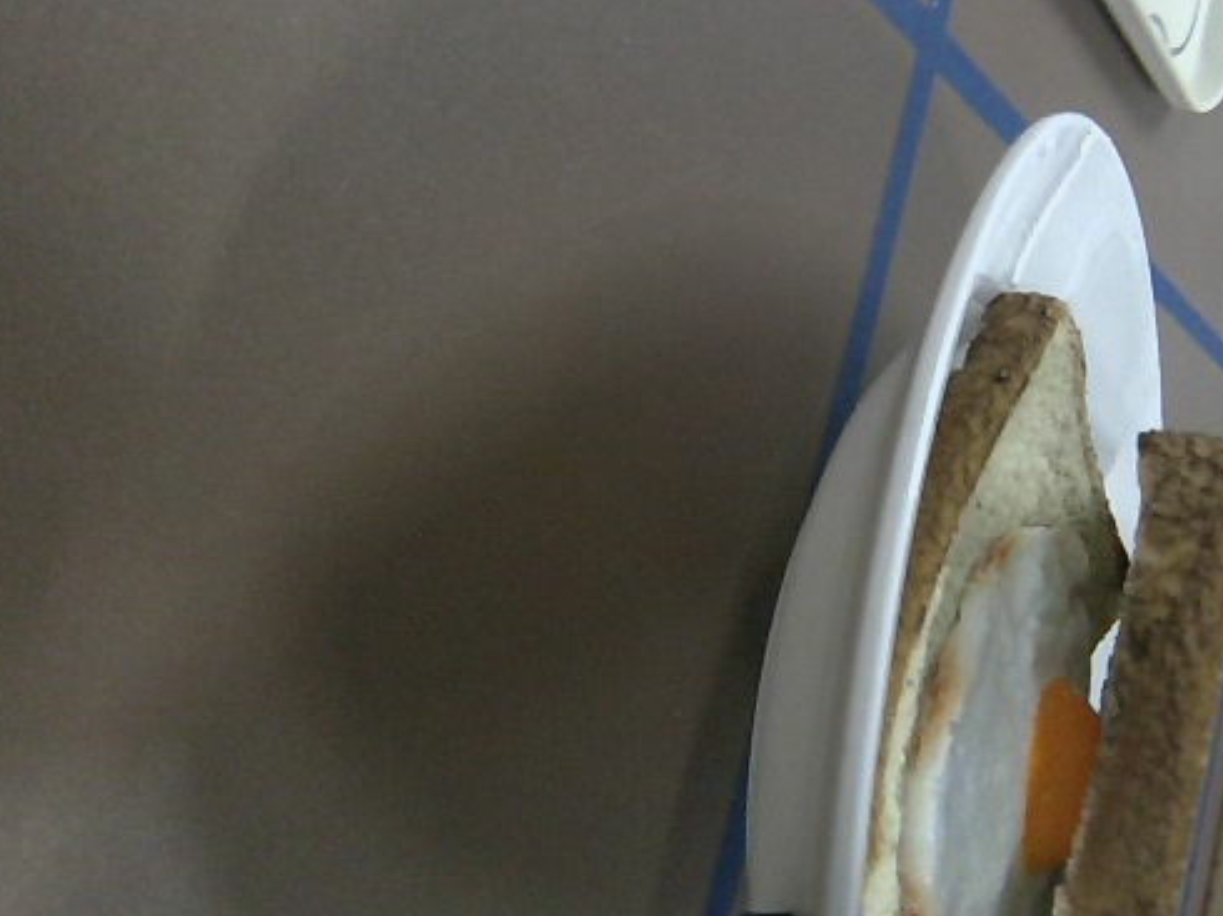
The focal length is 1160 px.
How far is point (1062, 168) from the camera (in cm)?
21.9
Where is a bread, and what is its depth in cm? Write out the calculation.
Position in the image: (1116, 904)
Edge pixels: (1106, 691), (1216, 712)
Span in the image = sqrt((1216 - 1106)^2 + (712 - 691)^2) = 112 px
Real span: about 1.7 cm
Distance from the camera = focal length * real span / span in the image = 1160 * 1.7 / 112 = 17.6 cm
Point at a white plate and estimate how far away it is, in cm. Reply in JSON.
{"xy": [1057, 230], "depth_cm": 22.4}
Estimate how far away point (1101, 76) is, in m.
0.321
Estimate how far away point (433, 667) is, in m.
0.162
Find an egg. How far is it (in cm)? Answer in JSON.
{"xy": [979, 854], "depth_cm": 16.8}
